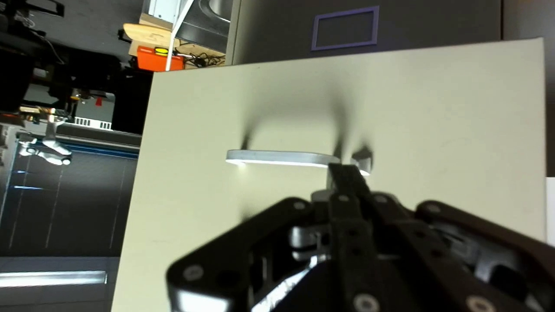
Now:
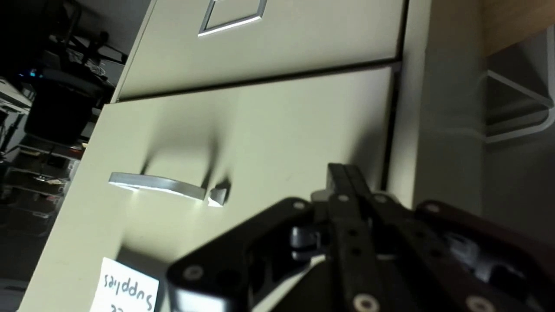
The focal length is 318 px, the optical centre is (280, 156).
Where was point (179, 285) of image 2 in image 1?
on the gripper
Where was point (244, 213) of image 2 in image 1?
[399, 186]
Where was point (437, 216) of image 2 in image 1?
on the gripper
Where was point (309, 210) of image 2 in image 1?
on the gripper
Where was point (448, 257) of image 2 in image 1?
on the gripper
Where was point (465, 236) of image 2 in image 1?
on the gripper
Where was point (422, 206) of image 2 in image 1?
on the gripper
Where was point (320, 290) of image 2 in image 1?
on the gripper
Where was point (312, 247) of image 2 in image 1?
on the gripper
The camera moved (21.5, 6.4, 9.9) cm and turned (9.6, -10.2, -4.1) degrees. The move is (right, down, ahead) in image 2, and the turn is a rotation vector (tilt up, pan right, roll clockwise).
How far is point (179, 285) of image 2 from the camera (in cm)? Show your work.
Match in image 1: it moves with the camera, so can't triangulate
Depth ≈ 8.0 cm
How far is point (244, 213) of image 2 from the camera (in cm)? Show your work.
Match in image 1: (399, 186)
Lens distortion: small
Without the rotation = (399, 186) rotated by (-9.6, 10.2, 4.1) degrees = (470, 258)
Shift in x = 470 - 244 = 226 px
Pixels from centre = 470 - 280 = 190 px
Depth = (focal length × move right - pixels from centre × move ahead) / shift = (318 × 21.5 - 190 × 9.9) / 226 = (6837 - 1881) / 226 = 4956 / 226 = 21.9 cm
